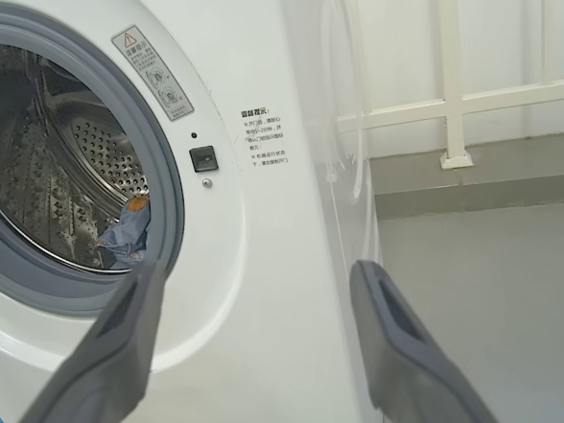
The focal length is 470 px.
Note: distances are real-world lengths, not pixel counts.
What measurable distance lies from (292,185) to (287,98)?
0.225 feet

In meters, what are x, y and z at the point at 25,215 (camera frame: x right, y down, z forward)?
(-0.346, 0.007, 0.609)

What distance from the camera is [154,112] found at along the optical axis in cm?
38.2

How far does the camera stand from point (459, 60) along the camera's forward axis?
1.029 metres

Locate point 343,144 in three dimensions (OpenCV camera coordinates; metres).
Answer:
(0.066, -0.070, 0.505)

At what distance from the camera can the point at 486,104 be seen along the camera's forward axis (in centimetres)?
106.1

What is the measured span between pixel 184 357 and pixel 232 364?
0.052 meters

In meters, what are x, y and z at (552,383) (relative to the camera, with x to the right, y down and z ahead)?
(0.369, 0.235, 0.671)

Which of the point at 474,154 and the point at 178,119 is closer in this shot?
the point at 178,119

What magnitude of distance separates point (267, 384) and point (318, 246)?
174 millimetres

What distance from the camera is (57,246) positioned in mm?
608

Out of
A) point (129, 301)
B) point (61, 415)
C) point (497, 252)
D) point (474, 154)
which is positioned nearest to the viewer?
point (61, 415)

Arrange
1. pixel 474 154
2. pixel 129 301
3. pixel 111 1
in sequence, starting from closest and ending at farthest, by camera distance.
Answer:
pixel 129 301 → pixel 111 1 → pixel 474 154

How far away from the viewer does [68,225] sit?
66.8cm

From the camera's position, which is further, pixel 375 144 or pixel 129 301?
pixel 375 144

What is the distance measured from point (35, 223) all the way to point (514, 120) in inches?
42.78

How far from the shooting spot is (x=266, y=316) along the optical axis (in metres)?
0.434

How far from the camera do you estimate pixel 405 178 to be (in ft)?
3.759

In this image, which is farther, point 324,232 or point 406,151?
point 406,151

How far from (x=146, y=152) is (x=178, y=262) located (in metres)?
0.117

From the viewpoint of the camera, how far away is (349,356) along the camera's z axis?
437mm

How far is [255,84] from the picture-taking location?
33.7cm

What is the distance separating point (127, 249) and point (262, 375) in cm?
26.8
